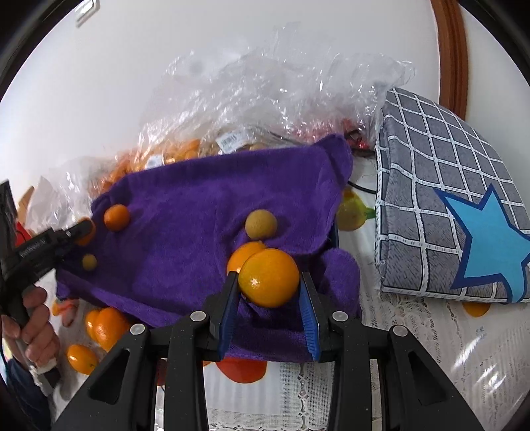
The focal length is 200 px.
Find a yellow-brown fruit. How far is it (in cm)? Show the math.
Pixel: (261, 224)
Edge pixels: (244, 225), (277, 225)
Span in the image = 277 − 244 = 33 px
Actual span ≈ 2.8 cm
Depth = focal length × actual span ÷ span in the image = 200 × 2.8 ÷ 33 = 17.0 cm
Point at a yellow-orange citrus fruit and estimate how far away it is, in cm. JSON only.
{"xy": [269, 277], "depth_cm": 10.2}
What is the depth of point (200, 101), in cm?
30.9
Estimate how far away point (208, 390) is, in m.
0.102
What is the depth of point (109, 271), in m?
0.186
